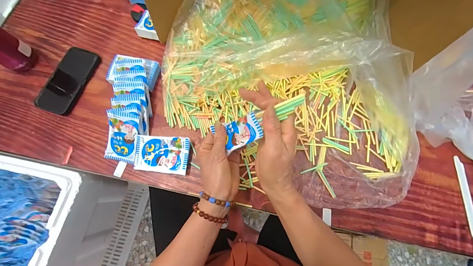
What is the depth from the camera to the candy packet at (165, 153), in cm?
42.7
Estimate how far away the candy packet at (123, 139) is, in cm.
42.8
